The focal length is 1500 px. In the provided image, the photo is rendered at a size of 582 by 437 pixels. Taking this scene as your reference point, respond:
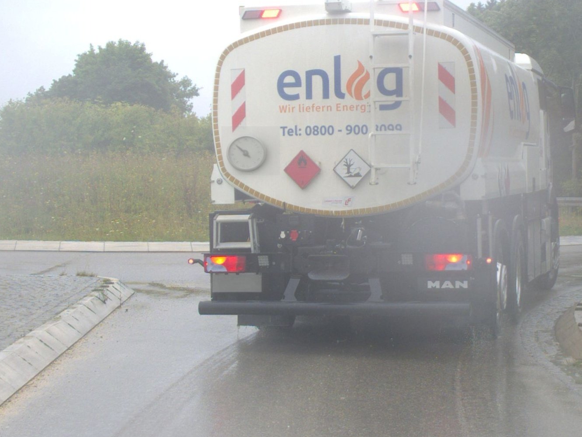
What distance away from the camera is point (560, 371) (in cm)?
1223

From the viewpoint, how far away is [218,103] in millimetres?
13107

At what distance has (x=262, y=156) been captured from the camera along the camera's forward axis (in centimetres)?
1299

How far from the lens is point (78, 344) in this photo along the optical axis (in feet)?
42.9

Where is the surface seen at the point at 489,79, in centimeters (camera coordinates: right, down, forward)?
(167, -116, 1261)

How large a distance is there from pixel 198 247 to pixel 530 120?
3.03 m

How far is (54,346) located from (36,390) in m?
1.74

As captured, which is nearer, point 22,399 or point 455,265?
point 22,399

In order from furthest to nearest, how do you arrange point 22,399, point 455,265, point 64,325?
point 64,325 → point 455,265 → point 22,399

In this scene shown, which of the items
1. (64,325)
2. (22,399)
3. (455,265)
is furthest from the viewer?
(64,325)

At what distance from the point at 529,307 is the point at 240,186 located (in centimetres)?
269

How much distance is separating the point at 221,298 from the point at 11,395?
3153mm

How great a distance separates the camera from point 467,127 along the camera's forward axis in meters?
12.5

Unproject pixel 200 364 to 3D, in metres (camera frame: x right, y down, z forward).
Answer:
(-0.77, 1.23, 12.70)

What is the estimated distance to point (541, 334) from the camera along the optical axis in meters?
12.4

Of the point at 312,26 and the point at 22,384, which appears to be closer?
the point at 22,384

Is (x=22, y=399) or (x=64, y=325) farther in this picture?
(x=64, y=325)

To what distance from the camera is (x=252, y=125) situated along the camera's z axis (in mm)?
13098

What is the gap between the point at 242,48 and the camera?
1308cm

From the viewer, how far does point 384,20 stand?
12631 millimetres

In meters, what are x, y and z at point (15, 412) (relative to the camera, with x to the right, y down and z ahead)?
(-1.78, 1.25, 9.68)

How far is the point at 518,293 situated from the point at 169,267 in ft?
9.94

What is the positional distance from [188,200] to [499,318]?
9.27 ft
